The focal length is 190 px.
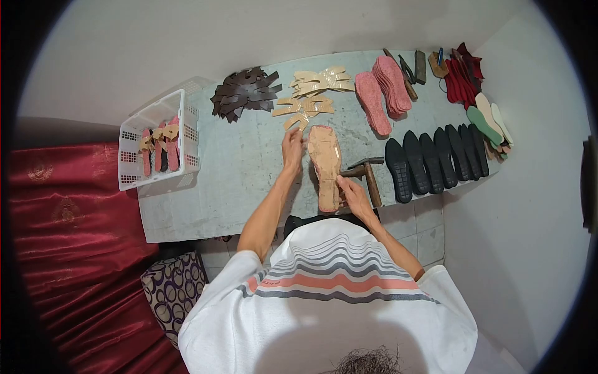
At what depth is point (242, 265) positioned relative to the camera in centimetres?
31.3

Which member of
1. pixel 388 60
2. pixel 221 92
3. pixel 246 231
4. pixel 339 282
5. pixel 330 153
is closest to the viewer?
pixel 339 282

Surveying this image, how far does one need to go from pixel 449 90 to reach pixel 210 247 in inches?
81.16

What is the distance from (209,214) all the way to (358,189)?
588 mm

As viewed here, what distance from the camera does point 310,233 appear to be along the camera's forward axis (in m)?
0.424

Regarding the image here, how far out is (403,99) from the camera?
1.937 ft

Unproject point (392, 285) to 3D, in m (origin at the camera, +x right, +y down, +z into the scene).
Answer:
(0.122, 0.138, 0.216)

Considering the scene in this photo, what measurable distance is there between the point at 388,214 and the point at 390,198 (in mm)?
764

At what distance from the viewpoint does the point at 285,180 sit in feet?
1.643

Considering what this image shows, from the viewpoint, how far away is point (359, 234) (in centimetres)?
42.6

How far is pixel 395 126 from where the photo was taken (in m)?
0.669

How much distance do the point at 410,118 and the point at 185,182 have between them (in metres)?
1.007

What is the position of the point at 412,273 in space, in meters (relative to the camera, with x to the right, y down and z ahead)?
(0.266, 0.215, 0.376)

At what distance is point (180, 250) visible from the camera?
3.878ft

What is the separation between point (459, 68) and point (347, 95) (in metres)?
0.633

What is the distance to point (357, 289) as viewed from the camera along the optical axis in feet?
0.677

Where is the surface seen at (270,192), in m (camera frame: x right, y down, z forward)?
(-0.083, 0.020, 0.476)

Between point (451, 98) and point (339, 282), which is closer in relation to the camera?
point (339, 282)

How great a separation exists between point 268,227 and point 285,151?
0.718ft

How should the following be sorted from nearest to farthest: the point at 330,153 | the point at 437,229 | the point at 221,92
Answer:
the point at 330,153
the point at 221,92
the point at 437,229

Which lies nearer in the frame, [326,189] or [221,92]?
[326,189]

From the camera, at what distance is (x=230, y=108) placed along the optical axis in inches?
27.33

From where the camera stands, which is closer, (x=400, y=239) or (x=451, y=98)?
(x=451, y=98)
